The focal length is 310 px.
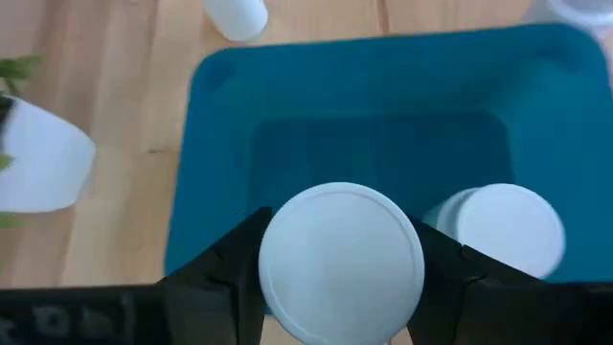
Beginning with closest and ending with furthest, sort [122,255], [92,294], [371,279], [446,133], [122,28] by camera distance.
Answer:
[92,294], [371,279], [446,133], [122,255], [122,28]

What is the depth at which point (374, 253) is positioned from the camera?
2.46 inches

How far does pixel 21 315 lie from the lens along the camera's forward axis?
33 millimetres

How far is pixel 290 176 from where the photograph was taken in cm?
20.8

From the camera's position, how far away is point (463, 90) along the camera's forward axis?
189mm

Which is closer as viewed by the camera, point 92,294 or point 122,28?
point 92,294

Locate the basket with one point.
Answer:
(220, 105)

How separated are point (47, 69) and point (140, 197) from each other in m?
0.16

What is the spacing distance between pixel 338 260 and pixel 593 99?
147 mm

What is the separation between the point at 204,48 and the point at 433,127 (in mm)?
184

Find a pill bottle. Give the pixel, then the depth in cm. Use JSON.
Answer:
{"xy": [341, 261], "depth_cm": 6.2}

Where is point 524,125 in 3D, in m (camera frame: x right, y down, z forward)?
(0.130, -0.027, 0.183)

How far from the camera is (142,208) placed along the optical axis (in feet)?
0.73

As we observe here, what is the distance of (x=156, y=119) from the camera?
240 mm

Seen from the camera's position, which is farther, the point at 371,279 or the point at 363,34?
the point at 363,34

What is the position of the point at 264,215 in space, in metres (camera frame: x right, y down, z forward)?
(-0.012, 0.014, 0.096)

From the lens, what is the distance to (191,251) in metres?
0.15

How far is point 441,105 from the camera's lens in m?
0.20

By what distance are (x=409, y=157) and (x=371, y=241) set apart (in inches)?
5.75
